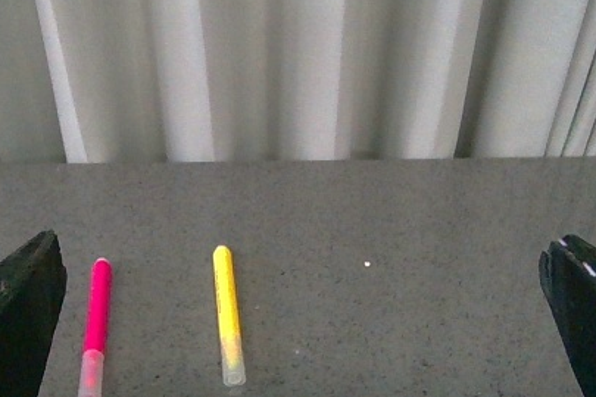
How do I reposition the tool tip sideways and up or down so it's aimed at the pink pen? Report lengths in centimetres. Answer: You'd go 12.5 cm to the left and 28.6 cm down.
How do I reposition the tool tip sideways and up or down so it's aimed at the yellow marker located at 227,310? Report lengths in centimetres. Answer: You'd go 2.4 cm to the left and 28.6 cm down.
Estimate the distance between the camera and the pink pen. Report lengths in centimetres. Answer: Around 45.2 cm.
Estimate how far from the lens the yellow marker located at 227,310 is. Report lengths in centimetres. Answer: The camera is 45.4 cm from the yellow marker located at 227,310.
